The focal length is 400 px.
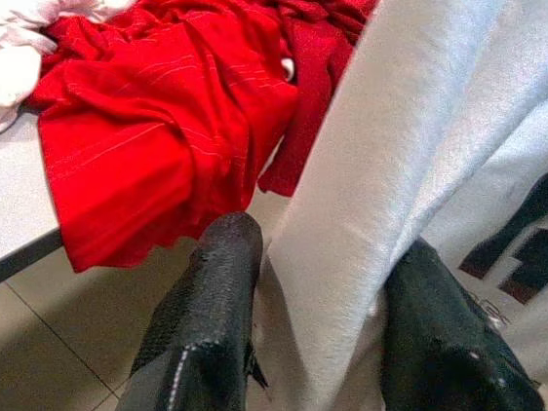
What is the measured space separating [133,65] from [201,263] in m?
0.345

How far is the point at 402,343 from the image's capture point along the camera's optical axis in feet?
0.212

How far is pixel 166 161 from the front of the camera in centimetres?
30.8

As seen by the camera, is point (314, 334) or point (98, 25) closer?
point (314, 334)

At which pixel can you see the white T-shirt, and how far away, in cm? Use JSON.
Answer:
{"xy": [350, 212], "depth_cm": 6.5}

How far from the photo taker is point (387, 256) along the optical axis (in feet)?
0.213

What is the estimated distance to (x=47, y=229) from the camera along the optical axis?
0.253m

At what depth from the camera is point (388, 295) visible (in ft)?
0.226

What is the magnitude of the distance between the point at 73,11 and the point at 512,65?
0.527m

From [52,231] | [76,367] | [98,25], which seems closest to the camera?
[52,231]

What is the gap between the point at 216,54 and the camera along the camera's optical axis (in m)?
0.377

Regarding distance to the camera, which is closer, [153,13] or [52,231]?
[52,231]

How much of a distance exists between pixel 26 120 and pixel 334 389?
378 mm

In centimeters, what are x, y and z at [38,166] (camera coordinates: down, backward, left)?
(-3.0, -30.1, 18.1)

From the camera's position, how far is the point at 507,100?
0.208ft

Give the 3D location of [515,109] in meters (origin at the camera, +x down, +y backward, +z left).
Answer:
(-0.016, -0.063, -0.039)

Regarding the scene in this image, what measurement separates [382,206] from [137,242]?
287 millimetres

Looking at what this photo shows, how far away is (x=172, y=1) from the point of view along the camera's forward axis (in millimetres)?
447
